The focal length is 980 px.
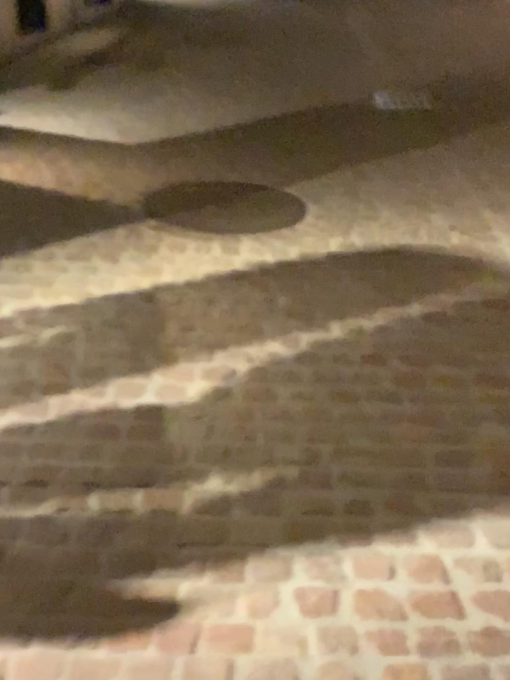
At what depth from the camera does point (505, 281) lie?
3.48m

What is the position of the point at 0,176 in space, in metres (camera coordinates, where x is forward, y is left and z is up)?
(4.31, 1.12, 0.72)

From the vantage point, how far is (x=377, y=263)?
3625 mm

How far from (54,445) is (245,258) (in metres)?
1.40

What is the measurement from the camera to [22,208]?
412cm

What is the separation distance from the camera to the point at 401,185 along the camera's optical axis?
439cm

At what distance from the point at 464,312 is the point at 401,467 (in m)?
1.00

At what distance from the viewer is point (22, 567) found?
78.5 inches

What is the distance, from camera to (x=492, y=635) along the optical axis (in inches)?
72.7

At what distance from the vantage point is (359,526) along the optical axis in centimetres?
215

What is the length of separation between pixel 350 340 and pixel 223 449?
0.74 meters

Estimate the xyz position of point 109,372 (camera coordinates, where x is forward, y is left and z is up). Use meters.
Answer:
(2.78, 0.41, -0.09)

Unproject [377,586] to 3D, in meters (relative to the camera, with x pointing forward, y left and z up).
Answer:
(1.97, -0.25, -0.50)

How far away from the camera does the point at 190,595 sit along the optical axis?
1930mm

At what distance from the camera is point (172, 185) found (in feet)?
14.2
